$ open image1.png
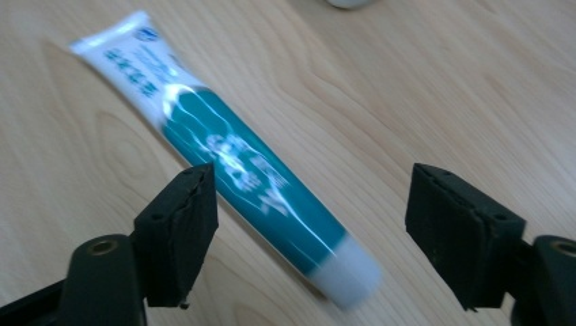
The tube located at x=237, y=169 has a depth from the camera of 6 inches.
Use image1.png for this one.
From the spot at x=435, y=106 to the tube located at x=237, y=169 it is 6 inches.
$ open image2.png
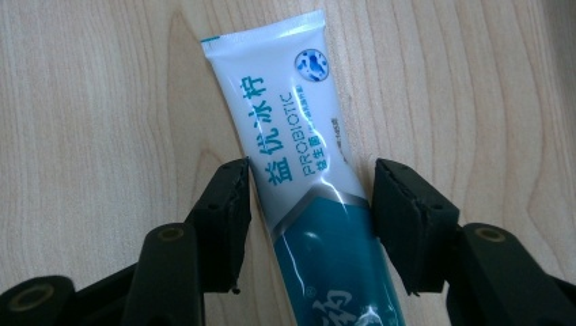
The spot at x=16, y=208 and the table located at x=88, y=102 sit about 2 inches from each other.
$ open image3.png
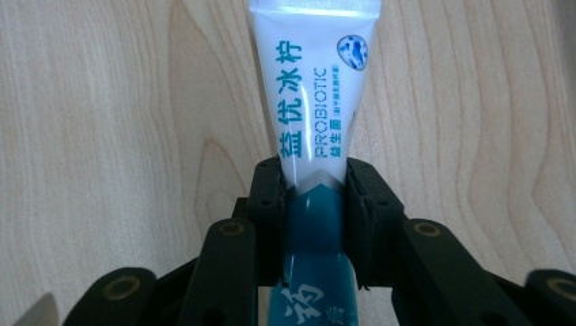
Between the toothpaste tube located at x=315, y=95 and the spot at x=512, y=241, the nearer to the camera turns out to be the toothpaste tube located at x=315, y=95.
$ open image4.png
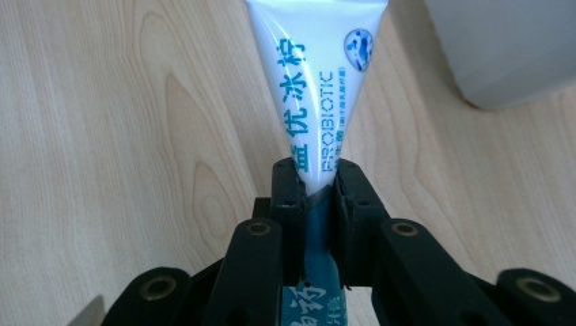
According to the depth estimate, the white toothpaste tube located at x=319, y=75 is 3 inches from the camera.
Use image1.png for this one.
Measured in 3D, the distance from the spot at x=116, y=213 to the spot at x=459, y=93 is 9 inches.
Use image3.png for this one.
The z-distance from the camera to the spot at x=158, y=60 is 5 inches.
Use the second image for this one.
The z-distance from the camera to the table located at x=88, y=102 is 5 inches.
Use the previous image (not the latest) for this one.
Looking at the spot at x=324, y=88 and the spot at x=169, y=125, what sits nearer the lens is the spot at x=324, y=88.
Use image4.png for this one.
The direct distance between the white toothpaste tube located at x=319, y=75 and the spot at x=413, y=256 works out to 2 inches.
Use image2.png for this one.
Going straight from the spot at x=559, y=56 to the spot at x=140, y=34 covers 7 inches.
